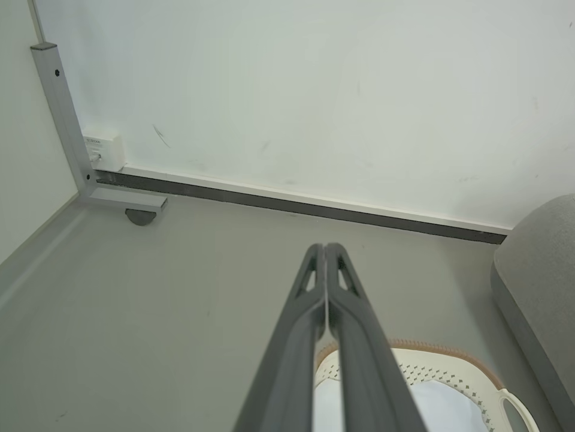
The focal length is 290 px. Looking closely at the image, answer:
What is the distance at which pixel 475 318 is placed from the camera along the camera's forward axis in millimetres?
653

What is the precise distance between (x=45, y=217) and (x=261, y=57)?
22.01 inches

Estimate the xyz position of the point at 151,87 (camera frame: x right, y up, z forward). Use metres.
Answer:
(-0.318, 0.302, 0.728)

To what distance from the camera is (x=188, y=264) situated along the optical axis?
694 mm

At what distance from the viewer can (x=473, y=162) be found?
0.752 metres

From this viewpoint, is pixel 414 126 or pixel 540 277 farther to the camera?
pixel 414 126

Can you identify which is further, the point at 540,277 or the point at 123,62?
the point at 123,62

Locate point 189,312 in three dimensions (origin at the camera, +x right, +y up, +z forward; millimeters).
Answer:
(-194, -192, 595)

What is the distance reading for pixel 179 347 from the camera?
1.757 feet

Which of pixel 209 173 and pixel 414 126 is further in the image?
pixel 209 173

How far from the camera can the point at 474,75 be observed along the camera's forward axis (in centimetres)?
62.9

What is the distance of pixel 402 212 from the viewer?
2.825 ft

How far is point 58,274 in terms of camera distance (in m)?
0.634

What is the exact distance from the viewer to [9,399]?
0.443 m

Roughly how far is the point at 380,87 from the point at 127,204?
657 millimetres

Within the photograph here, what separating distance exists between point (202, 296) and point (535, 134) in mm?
905

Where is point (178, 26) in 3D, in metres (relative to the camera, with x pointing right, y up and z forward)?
(-0.228, 0.399, 0.645)

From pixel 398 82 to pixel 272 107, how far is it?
299 millimetres

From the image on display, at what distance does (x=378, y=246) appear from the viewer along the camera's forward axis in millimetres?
828

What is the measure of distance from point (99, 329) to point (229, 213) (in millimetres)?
416

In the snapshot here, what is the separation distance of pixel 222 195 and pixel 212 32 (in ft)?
1.334
